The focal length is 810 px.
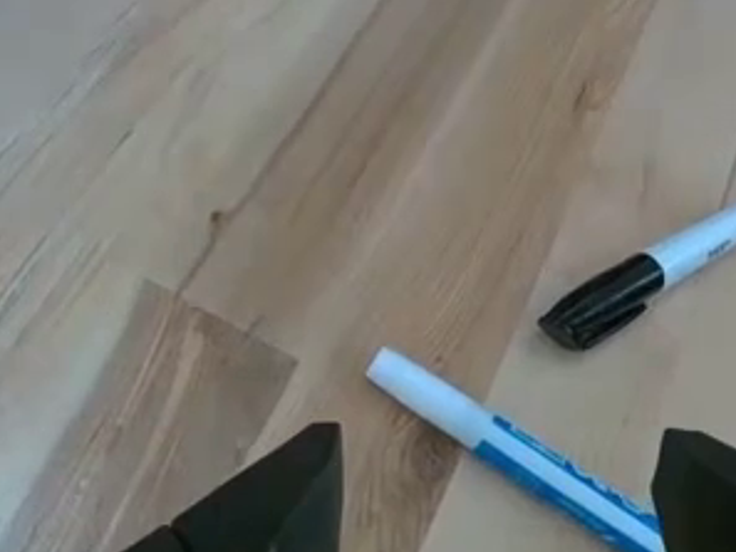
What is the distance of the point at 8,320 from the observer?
0.590 feet

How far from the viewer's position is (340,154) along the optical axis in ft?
0.717

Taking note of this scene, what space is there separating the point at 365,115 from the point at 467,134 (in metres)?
0.030

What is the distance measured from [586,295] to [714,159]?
82 mm

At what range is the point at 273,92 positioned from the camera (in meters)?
0.223

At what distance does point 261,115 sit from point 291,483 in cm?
15.0

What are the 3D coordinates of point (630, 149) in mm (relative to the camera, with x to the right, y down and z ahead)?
(81, -39, 243)

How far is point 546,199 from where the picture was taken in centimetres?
22.7

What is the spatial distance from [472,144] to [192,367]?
0.102m

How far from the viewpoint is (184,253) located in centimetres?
19.6

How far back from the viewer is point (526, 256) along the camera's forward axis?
0.217 metres

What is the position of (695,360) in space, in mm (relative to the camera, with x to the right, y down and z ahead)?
(90, 23, 213)

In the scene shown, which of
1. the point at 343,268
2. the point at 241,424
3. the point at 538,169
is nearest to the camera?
the point at 241,424

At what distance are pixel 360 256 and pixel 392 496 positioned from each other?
2.41 inches

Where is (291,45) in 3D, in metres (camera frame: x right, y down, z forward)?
(-0.021, -0.064, 0.232)

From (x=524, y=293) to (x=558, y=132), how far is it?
0.058 meters

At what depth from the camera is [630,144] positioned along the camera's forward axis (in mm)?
244

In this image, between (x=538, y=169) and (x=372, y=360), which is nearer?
(x=372, y=360)

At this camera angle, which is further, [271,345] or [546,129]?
[546,129]

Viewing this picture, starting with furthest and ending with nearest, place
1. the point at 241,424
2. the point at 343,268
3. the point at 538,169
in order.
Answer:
the point at 538,169 → the point at 343,268 → the point at 241,424

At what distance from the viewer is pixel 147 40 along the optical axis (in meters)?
0.221

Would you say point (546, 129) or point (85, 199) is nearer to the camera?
point (85, 199)

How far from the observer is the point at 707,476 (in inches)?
3.41
